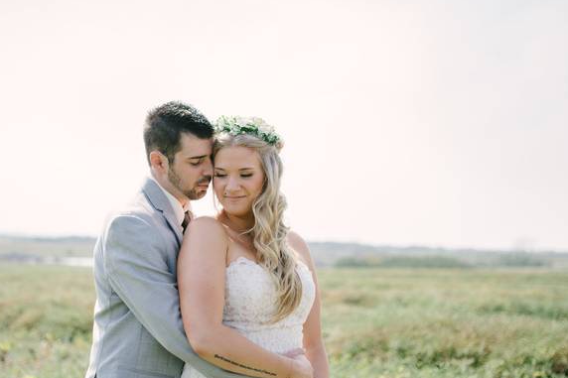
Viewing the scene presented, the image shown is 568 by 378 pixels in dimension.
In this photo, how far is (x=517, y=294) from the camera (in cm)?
2014

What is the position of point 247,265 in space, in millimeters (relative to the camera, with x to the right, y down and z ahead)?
(-189, 390, 2796)

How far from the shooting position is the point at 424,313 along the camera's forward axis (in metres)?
13.7

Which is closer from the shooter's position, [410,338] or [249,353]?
[249,353]

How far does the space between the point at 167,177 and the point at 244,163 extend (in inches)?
16.7

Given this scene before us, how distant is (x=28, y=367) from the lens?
311 inches

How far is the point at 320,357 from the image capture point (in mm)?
3200

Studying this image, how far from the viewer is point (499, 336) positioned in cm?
951

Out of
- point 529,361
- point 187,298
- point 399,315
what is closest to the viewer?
point 187,298

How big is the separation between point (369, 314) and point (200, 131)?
469 inches

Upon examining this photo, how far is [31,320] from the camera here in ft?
40.3

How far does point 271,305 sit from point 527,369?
603 centimetres

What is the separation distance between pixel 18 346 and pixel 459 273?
35.1m

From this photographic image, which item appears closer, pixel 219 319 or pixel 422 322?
pixel 219 319

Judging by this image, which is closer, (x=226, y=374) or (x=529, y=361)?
(x=226, y=374)

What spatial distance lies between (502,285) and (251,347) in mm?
26640

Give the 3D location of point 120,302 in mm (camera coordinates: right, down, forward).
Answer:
(-794, 550, 2609)

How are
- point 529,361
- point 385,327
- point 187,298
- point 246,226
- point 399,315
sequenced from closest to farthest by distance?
1. point 187,298
2. point 246,226
3. point 529,361
4. point 385,327
5. point 399,315

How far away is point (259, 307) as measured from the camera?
9.09 feet

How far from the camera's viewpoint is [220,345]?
246 centimetres

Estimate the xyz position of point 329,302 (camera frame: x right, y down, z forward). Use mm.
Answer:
(1434, 3715, 18320)

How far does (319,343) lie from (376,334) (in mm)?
7160

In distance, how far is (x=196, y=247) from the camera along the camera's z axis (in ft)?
8.45
